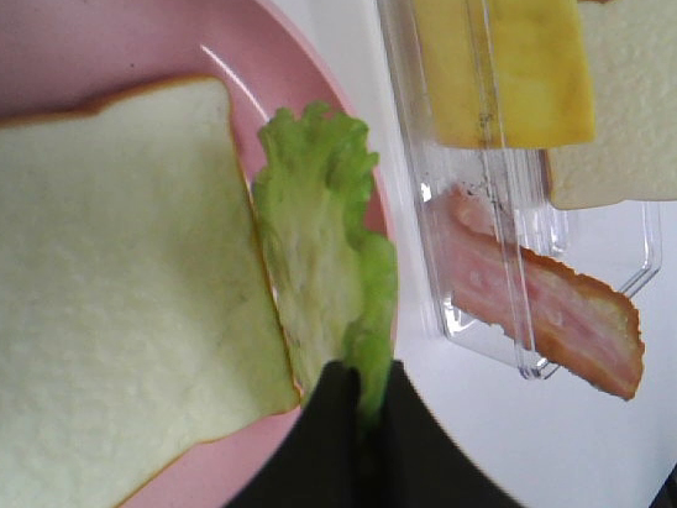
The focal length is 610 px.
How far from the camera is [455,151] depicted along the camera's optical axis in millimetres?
242

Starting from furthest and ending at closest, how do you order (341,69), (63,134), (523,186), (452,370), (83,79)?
(523,186), (452,370), (341,69), (83,79), (63,134)

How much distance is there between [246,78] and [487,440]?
0.232m

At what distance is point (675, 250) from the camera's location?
1.579 ft

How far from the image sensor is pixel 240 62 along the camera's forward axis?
18.1cm

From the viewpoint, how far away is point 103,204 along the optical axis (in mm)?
149

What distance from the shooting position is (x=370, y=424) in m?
0.098

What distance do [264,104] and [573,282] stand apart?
0.405ft

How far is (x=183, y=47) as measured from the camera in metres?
0.176

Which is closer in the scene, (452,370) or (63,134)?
(63,134)

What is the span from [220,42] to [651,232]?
0.844ft

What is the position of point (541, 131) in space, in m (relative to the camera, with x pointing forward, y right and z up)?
(0.206, 0.069, 0.042)

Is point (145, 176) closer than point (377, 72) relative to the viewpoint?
Yes

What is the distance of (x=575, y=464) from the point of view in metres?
0.396

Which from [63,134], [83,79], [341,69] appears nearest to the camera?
[63,134]

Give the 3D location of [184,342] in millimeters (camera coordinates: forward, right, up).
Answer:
(167, -42, -24)

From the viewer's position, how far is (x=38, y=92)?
0.158m

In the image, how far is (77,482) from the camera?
0.153m

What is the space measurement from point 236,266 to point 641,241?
0.815 ft

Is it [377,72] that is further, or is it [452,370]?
[452,370]

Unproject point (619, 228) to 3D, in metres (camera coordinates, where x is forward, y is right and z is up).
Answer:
(0.340, 0.158, 0.015)

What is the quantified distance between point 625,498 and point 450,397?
0.251 m

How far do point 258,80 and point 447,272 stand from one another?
12.9 centimetres
